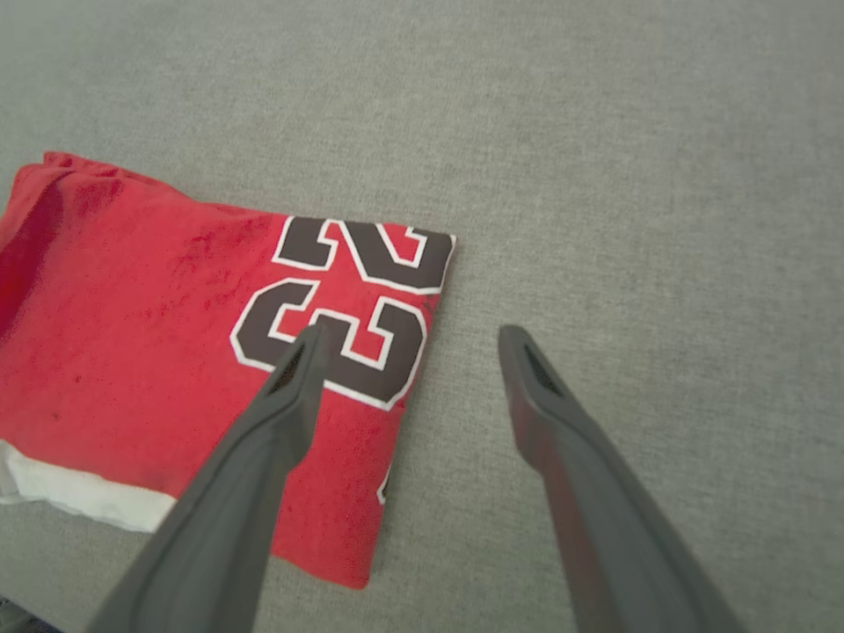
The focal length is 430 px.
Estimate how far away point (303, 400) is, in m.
0.084
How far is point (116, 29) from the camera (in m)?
0.340
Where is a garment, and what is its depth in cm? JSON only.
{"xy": [111, 335], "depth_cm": 19.0}
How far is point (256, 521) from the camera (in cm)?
6.5
